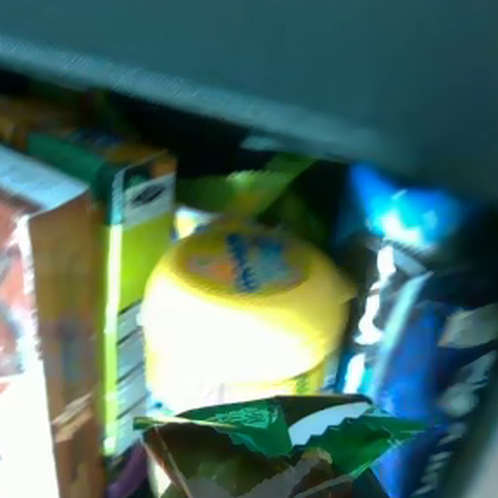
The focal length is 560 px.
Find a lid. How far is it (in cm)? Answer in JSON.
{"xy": [247, 292], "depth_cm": 14.7}
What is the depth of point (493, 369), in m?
0.152
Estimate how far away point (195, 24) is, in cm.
12.3
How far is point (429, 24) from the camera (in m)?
0.112
